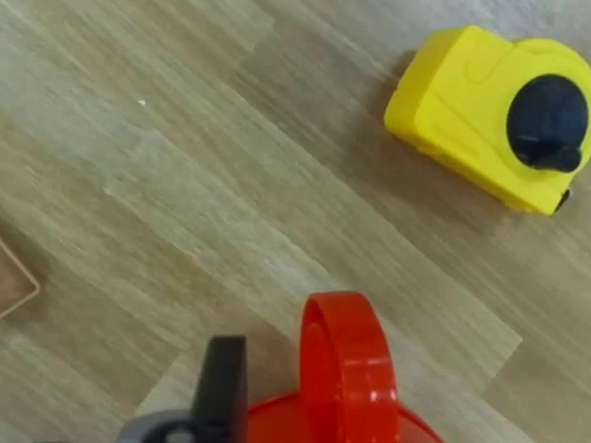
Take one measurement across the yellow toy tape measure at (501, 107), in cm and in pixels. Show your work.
Physical span ≈ 5.2 cm
Edge pixels: (461, 173), (545, 38)
Apparent span = √((545 - 461)² + (173 - 38)²) = 159 px
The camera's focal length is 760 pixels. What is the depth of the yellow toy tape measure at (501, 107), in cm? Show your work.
Distance = focal length · physical span / apparent span = 760 · 5.2 / 159 = 24.9 cm
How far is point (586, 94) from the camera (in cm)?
25.0
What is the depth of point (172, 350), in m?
0.266
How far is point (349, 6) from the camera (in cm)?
26.5
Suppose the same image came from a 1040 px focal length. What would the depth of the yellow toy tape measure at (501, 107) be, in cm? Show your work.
Distance = focal length · physical span / apparent span = 1040 · 5.2 / 159 = 34.0 cm
